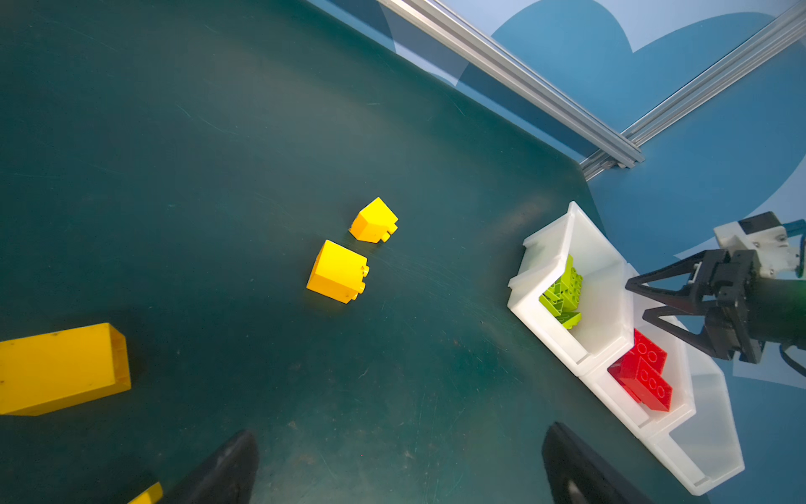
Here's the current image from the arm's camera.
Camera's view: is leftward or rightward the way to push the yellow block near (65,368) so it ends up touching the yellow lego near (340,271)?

Rightward.

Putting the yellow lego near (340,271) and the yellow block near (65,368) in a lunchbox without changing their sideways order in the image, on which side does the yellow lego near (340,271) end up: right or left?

Right.

